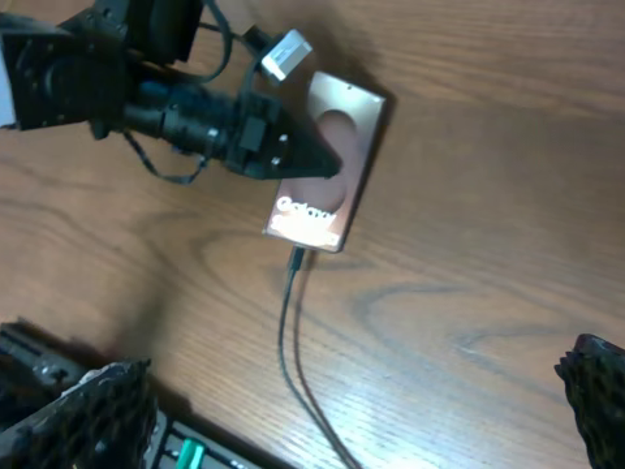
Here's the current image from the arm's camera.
<question>Camera-to-spot at (163,74) range?</question>
<answer>34.3 centimeters</answer>
<question>Checking: how far is the spot at (439,387) from my camera right now?</question>
<answer>35.7 centimeters</answer>
<question>Assess if the spot at (444,85) is at a larger distance from the camera than the spot at (77,170). Return a boolean.</question>
<answer>False</answer>
